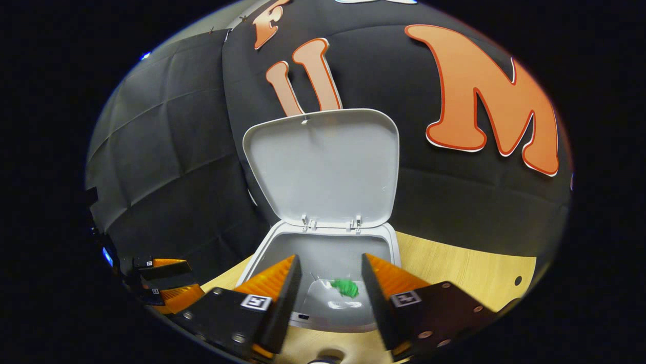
Estimate the camera's range to the spot at (x=385, y=66). In centimetres, please. 21.6
Estimate the camera's range to the spot at (x=446, y=219). In centimetres, please. 32.9
Estimate the camera's range to the spot at (x=209, y=270). In centimetres, please. 61.5
